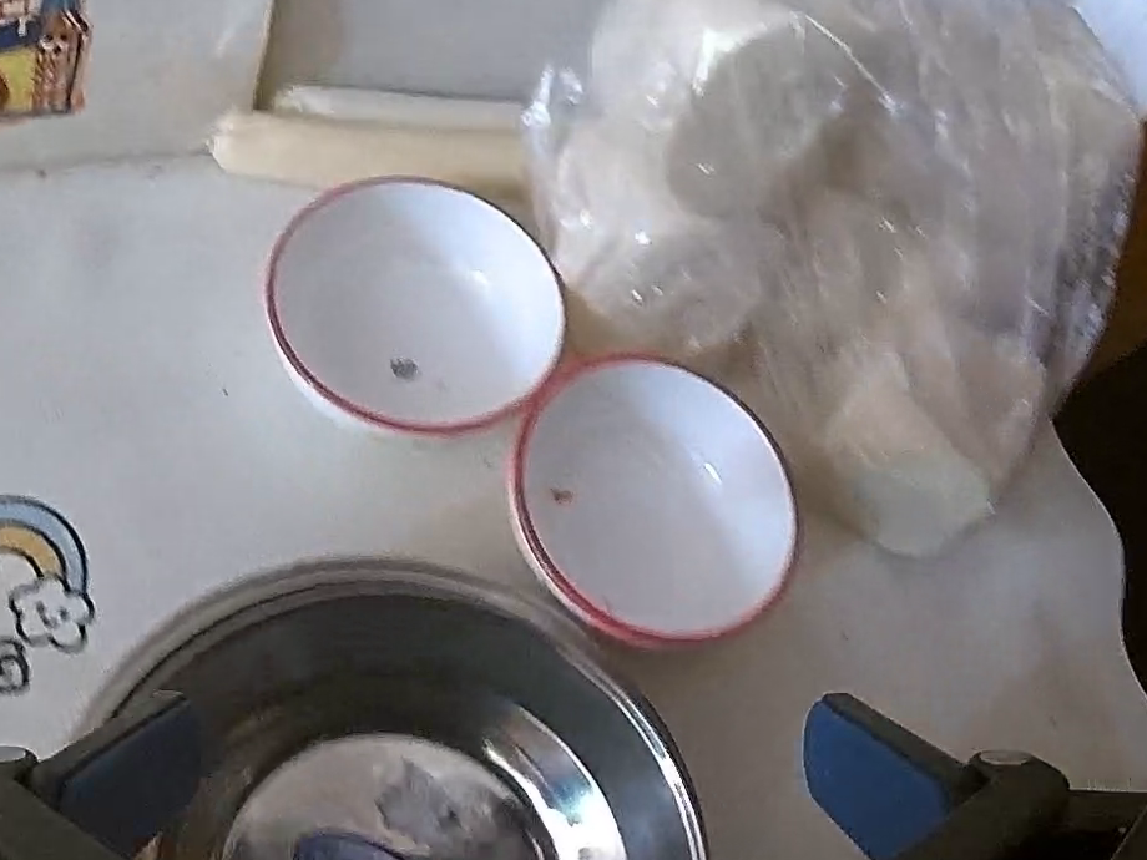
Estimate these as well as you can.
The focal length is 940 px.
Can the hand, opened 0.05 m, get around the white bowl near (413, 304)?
No.
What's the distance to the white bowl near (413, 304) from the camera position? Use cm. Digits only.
28.5
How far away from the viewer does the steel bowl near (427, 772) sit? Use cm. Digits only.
23.6
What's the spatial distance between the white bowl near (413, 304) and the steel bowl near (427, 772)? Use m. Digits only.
0.140
